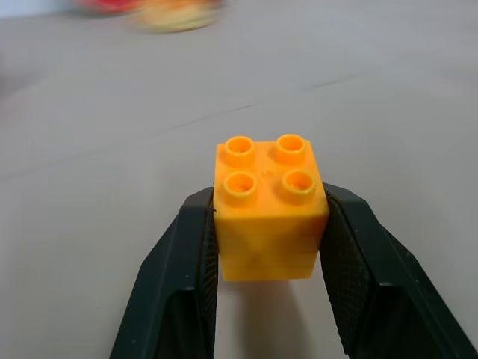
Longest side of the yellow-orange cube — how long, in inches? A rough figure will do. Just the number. 2
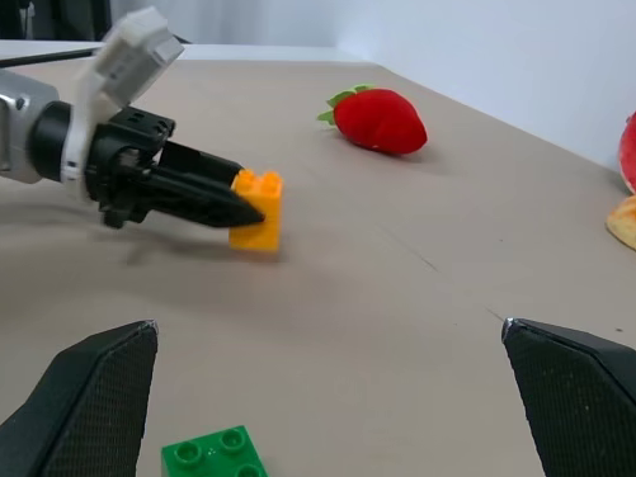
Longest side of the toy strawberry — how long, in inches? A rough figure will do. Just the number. 4
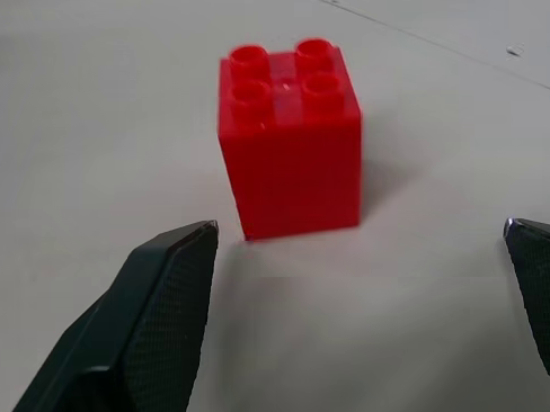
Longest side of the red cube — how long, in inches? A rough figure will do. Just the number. 2
